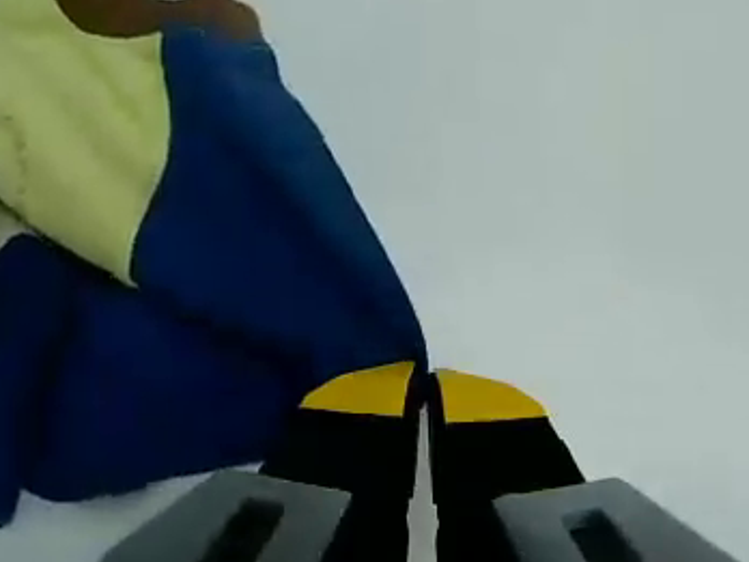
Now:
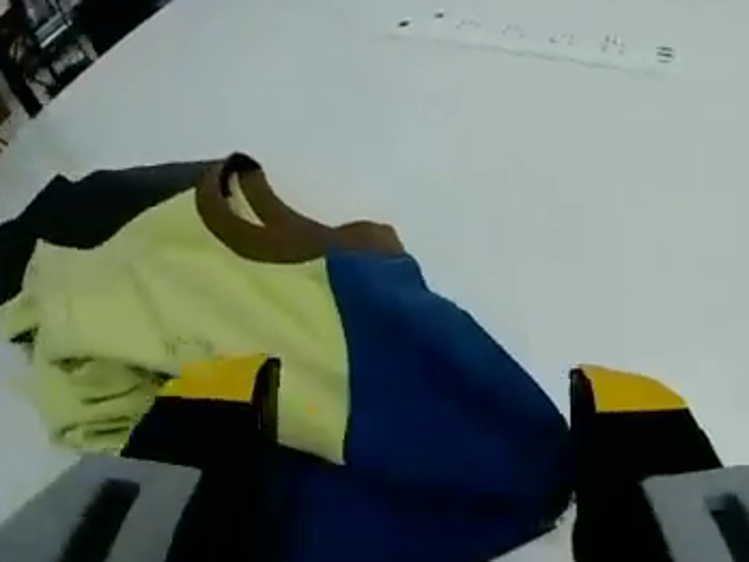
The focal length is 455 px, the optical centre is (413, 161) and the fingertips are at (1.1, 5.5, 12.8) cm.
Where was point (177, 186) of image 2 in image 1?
out of view
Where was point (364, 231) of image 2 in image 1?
[215, 4]
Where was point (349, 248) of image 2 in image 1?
[195, 24]
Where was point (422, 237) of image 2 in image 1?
[285, 30]
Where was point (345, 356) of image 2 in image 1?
[164, 148]
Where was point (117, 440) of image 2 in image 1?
out of view
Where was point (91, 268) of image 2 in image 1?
out of view
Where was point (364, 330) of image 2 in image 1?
[189, 118]
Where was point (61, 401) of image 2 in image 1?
out of view
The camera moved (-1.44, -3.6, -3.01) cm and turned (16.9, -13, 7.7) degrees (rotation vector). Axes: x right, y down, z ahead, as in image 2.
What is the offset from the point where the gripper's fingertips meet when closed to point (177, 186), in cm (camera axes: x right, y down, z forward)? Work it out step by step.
Match in image 1: out of view, so can't triangulate
Depth ≈ 28.6 cm
Right of the camera ≈ -16.4 cm
Down from the camera ≈ 1.7 cm
Offset = (right, down, depth) - fingertips = (-16.4, 1.7, 28.6) - (1.1, 5.5, 12.8) = (-17.5, -3.8, 15.8) cm
Would the fingertips close on that exact spot? no
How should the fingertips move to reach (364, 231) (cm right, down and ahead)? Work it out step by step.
Match in image 1: (215, 4)
Lens distortion: too large to triangulate
Depth ≈ 21.9 cm
Right of the camera = (x - centre x) * depth / focal length = (364 - 413) * 21.9 / 455 = -2.4 cm
Down from the camera = (y - centre y) * depth / focal length = (231 - 161) * 21.9 / 455 = 3.4 cm
Offset = (right, down, depth) - fingertips = (-2.4, 3.4, 21.9) - (1.1, 5.5, 12.8) = (-3.5, -2.1, 9.1) cm
Would the fingertips close on that exact spot? no
